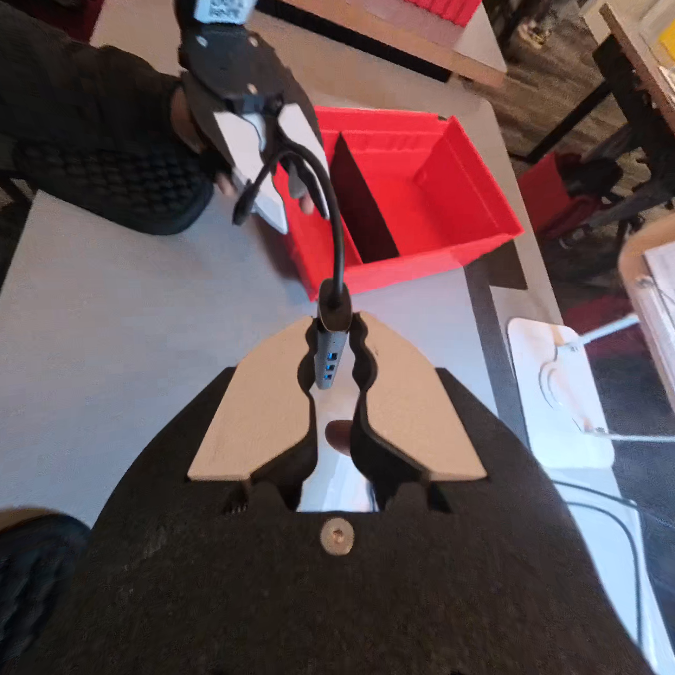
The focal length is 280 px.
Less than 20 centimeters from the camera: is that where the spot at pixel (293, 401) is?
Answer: yes
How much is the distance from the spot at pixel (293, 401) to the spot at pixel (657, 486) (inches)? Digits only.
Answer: 84.8
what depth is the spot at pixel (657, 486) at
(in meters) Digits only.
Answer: 1.377
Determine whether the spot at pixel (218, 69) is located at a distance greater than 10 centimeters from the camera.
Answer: yes
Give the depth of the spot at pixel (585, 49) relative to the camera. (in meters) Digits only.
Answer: 3.417
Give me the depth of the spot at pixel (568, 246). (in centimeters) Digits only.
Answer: 188.0
